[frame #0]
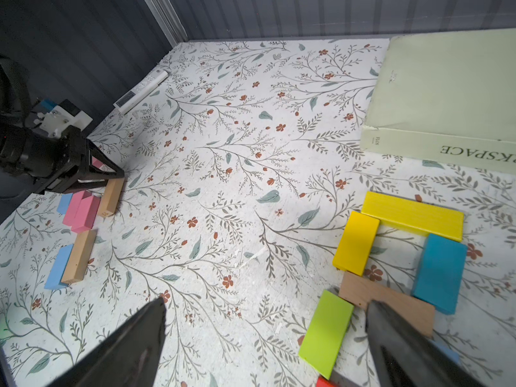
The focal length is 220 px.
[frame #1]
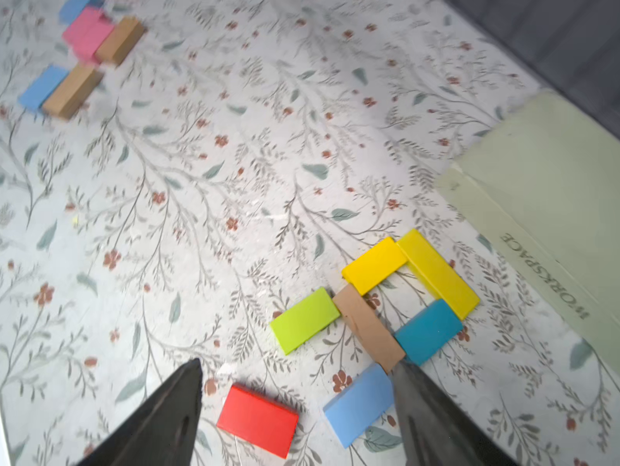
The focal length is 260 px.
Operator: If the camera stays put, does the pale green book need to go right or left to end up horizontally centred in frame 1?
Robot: Left.
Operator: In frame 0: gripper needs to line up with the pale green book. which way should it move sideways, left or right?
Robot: Right.
